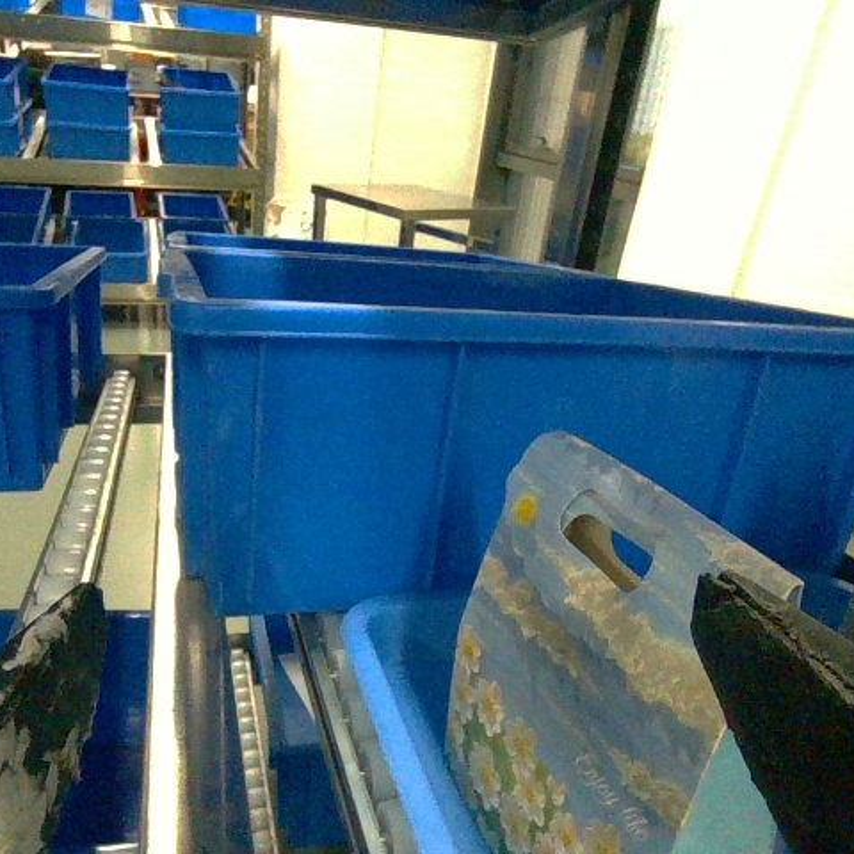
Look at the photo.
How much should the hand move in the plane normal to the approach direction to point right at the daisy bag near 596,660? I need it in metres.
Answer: right: 0.075, down: 0.112
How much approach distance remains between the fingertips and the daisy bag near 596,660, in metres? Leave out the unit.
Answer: 0.089
